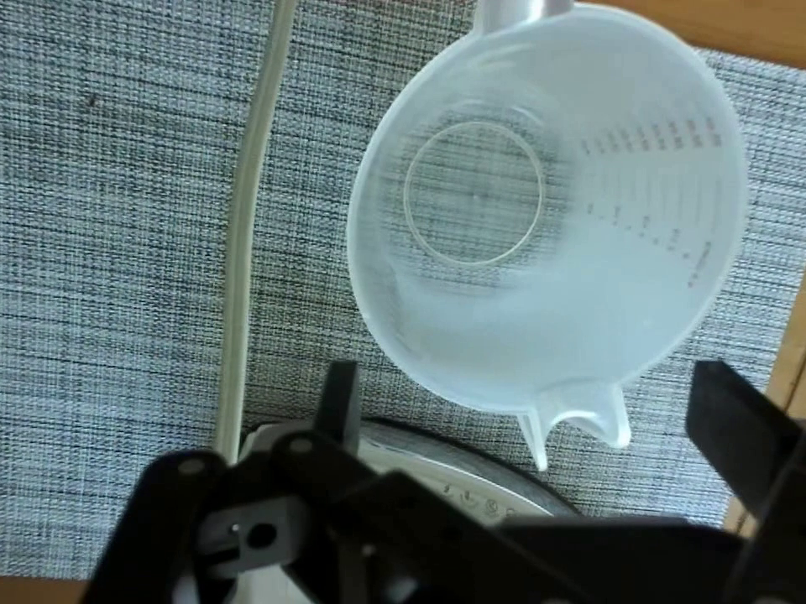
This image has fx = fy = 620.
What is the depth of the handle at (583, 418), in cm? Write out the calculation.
Physical size ≈ 3.8 cm
Edges: (524, 436), (625, 406)
Size in pixels = √((625 - 524)² + (436 - 406)²) = 105 px
Distance = focal length · physical size / size in pixels = 620 · 3.8 / 105 = 22.4 cm
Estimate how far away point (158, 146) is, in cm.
28.8
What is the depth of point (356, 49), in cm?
28.5
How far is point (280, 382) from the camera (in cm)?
32.5
